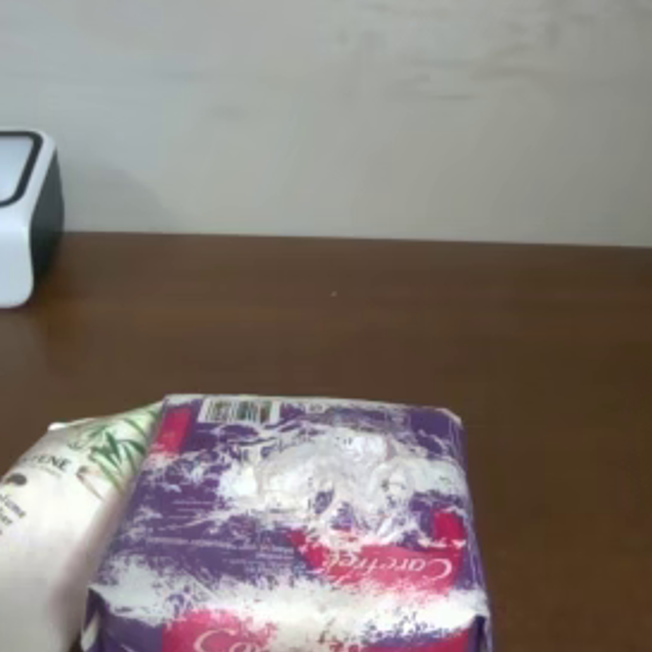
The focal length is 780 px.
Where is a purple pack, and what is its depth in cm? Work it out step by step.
Pixel: (292, 607)
Edges: (108, 548), (480, 569)
Apparent size = sqrt((480 - 108)**2 + (569 - 548)**2) = 373 px
Real size ~ 12.1 cm
Distance = focal length * real size / apparent size = 780 * 12.1 / 373 = 25.3 cm
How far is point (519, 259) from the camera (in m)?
0.605
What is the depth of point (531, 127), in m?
0.581
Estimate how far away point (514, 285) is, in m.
0.563
